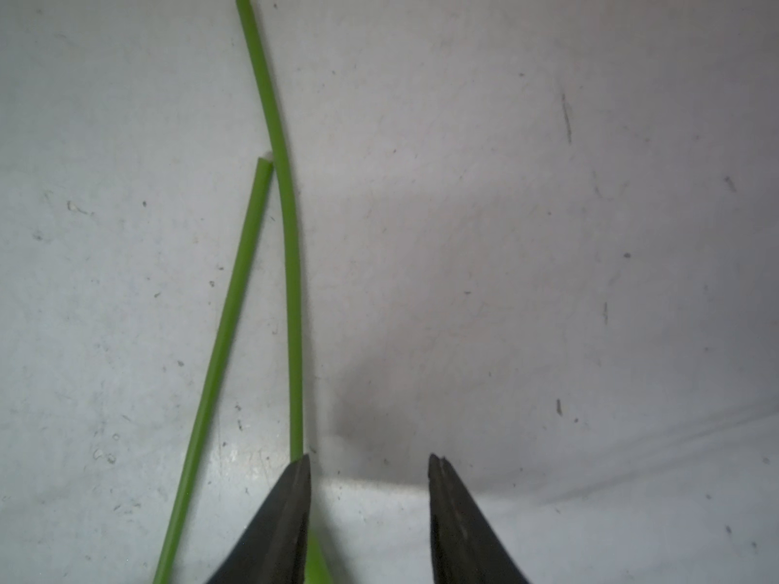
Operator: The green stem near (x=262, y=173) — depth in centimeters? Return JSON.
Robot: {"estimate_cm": 10.8}
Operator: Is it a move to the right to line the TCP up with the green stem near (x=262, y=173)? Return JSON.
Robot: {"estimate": false}
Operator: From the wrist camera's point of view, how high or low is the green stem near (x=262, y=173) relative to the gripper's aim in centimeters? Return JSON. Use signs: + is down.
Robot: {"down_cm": -7.2}
